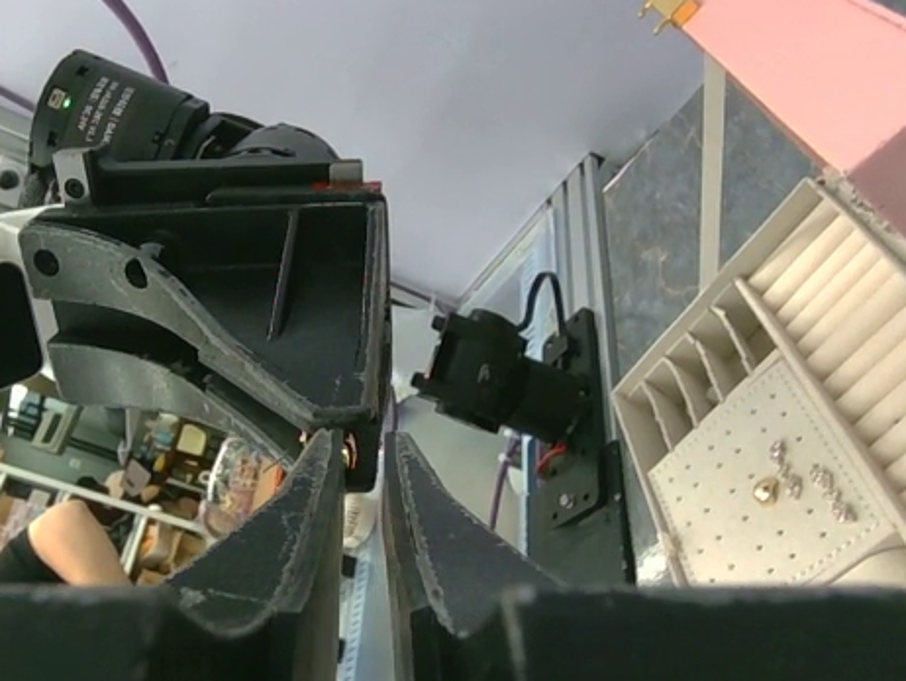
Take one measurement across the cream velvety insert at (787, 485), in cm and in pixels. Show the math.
True span ≈ 9.7 cm
Endpoints: (682, 566), (848, 440)
Span in the image = √((848 - 682)² + (566 - 440)²) = 208 px
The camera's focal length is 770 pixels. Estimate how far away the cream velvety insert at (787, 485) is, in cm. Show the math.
Distance = focal length × true span / span in the image = 770 × 9.7 / 208 = 35.9 cm
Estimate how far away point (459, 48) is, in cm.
74.3
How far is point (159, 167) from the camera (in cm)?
22.5
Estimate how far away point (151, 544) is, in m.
3.800
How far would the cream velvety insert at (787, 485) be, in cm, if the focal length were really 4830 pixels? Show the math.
Distance = focal length × true span / span in the image = 4830 × 9.7 / 208 = 225.2 cm
